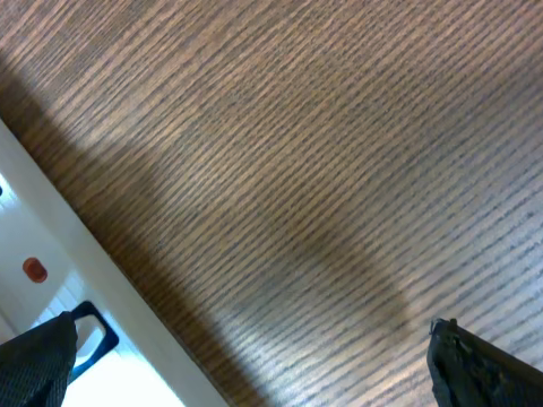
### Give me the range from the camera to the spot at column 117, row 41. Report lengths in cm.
11.2 cm.

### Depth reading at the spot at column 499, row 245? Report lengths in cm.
10.3 cm.

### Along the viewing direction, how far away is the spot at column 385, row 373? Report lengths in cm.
11.0 cm.

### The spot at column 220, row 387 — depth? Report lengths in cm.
11.7 cm.

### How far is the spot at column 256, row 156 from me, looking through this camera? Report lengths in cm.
11.0 cm.

